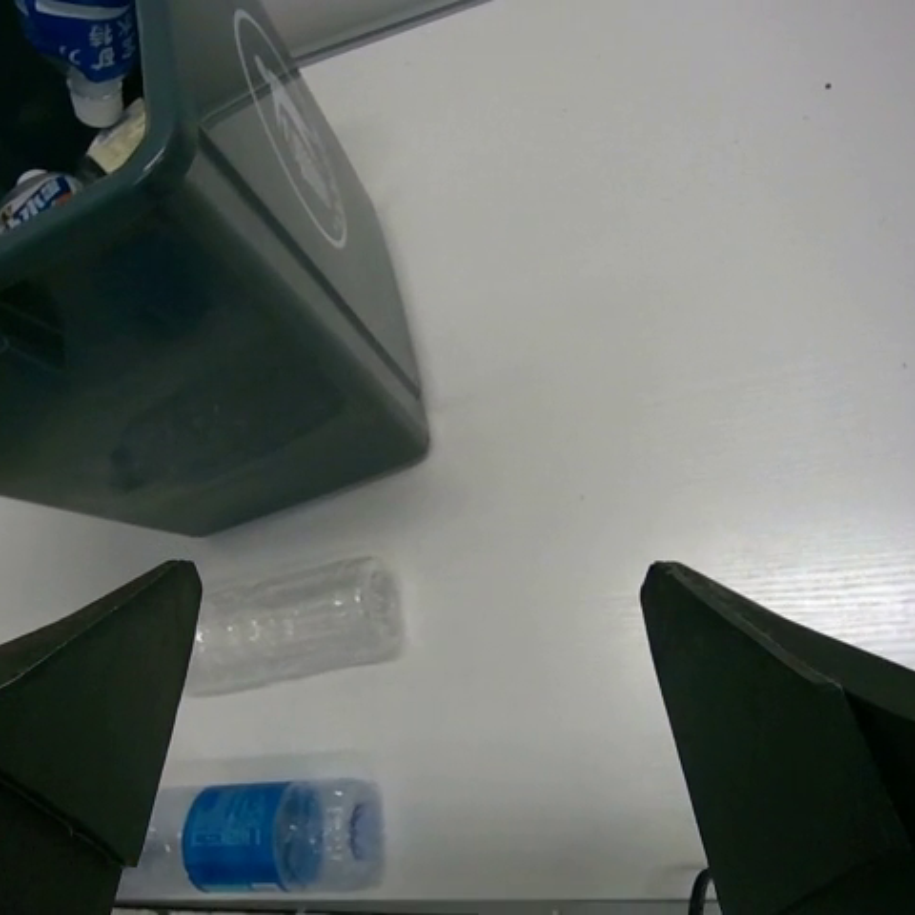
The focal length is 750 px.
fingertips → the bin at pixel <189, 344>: 205 mm
